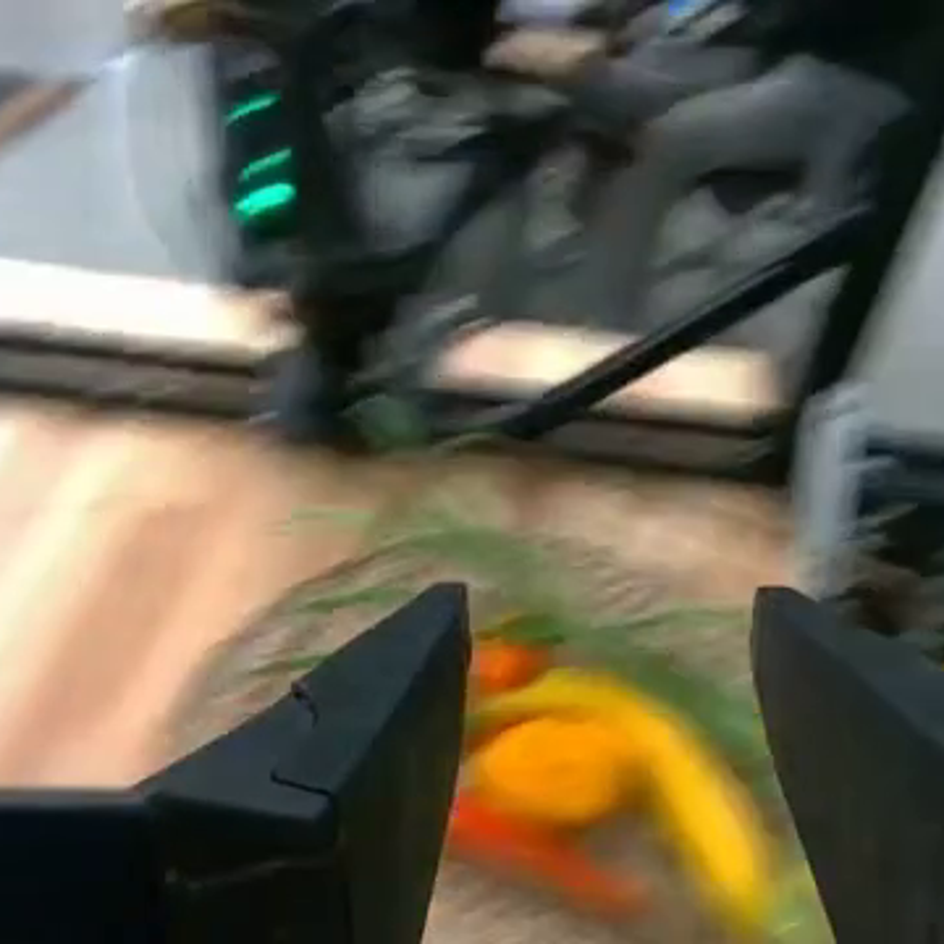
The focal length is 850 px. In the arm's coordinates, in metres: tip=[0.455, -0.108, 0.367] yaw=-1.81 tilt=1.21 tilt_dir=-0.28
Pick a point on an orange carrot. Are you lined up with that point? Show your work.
Orange carrot: at (510, 848)
Where the gripper would land, going straight down: below the image
Offset right in the image ≈ 0.002 m
Offset up in the image ≈ 0.134 m
Image right, in the arm's axes = (cos(yaw), sin(yaw)) = (cos(-1.81), sin(-1.81)) = (-0.237, -0.972)
Image up, in the arm's axes = (-sin(yaw), cos(yaw)) = (0.972, -0.237)
Move = offset right × image right + offset up × image up = 0.002 × (-0.237, -0.972) + 0.134 × (0.972, -0.237) = (0.130, -0.034) m
Target = tip + move = (0.455, -0.108) + (0.130, -0.034) = (0.585, -0.142) m
Length of the move = √(0.130² + (-0.034)²) = 0.134 m
Lined up (within 0.02 m)? 0.134 ≥ 0.02, so no
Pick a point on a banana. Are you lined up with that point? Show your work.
Banana: at (704, 801)
Where the gripper would land, going straight down: below the image
Offset right in the image ≈ 0.102 m
Offset up in the image ≈ 0.155 m
Image right, in the arm's axes = (cos(yaw), sin(yaw)) = (cos(-1.81), sin(-1.81)) = (-0.237, -0.972)
Image up, in the arm's axes = (-sin(yaw), cos(yaw)) = (0.972, -0.237)
Move = offset right × image right + offset up × image up = 0.102 × (-0.237, -0.972) + 0.155 × (0.972, -0.237) = (0.126, -0.136) m
Target = tip + move = (0.455, -0.108) + (0.126, -0.136) = (0.581, -0.244) m
Length of the move = √(0.126² + (-0.136)²) = 0.185 m
Lined up (within 0.02 m)? 0.185 ≥ 0.02, so no
